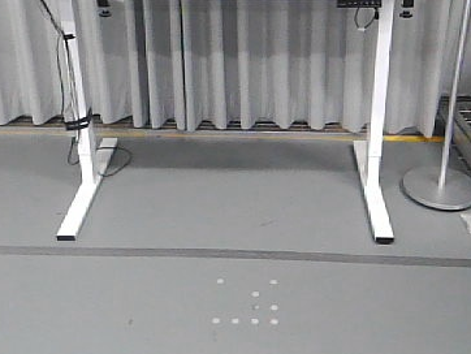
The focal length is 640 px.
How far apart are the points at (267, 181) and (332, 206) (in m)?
0.28
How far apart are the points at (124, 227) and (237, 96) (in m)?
0.82
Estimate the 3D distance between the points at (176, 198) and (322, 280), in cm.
63.6
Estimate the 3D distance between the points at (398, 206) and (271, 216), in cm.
46.5
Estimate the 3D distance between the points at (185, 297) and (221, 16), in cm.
117.3
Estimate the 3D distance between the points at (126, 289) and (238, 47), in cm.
112.4
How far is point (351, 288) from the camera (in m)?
1.93
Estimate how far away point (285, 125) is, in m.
2.75
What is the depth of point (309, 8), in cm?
259.6
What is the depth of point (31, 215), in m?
2.31
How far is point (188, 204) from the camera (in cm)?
230.3
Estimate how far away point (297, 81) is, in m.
2.71
